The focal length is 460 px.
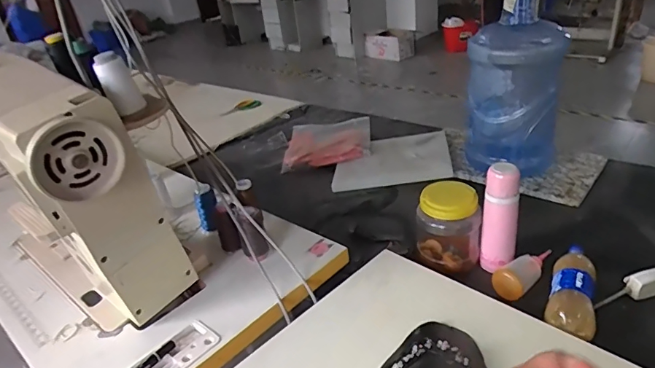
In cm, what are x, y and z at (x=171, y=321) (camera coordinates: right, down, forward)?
(-27.2, 24.2, 81.8)

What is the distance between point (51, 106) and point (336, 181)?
772 millimetres

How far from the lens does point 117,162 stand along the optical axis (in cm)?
63.8

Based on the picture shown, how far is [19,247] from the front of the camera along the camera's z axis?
1.046 metres

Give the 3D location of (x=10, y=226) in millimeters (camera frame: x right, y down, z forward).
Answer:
(-701, 94, 1059)

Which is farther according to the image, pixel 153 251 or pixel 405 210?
pixel 405 210

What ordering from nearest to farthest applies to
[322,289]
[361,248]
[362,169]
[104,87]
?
1. [104,87]
2. [322,289]
3. [361,248]
4. [362,169]

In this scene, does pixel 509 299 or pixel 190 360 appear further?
pixel 509 299

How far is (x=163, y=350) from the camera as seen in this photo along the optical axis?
0.758 m

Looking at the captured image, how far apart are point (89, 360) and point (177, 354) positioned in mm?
149

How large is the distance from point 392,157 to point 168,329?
76.3 cm

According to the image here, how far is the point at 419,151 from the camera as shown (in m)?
1.306

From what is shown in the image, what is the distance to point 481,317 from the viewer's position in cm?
74.6

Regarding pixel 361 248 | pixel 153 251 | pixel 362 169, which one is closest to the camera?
pixel 153 251

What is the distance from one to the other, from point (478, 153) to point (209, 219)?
758mm

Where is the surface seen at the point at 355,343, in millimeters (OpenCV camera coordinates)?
(46, 255, 724)

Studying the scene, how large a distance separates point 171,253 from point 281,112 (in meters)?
1.115

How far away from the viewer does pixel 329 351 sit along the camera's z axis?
28.23 inches

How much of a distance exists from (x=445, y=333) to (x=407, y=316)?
6.7cm

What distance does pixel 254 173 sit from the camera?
56.29 inches

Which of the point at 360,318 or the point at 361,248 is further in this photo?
the point at 361,248

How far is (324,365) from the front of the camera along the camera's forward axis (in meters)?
0.697

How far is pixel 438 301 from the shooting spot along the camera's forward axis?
2.561 ft
